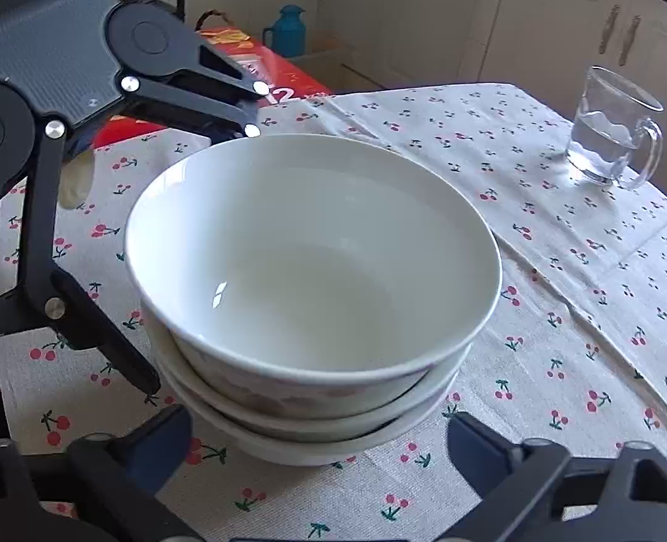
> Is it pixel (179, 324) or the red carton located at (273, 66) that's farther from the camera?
The red carton located at (273, 66) is deeper.
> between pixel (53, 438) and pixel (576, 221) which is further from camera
I think pixel (576, 221).
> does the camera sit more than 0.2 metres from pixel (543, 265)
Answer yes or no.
yes
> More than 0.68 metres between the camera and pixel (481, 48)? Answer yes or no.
yes
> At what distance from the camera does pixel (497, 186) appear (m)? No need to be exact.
Maybe 0.35 metres.
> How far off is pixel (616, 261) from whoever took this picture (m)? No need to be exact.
0.31 metres from the camera.
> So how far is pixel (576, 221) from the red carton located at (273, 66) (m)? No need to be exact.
That's roughly 0.39 metres.
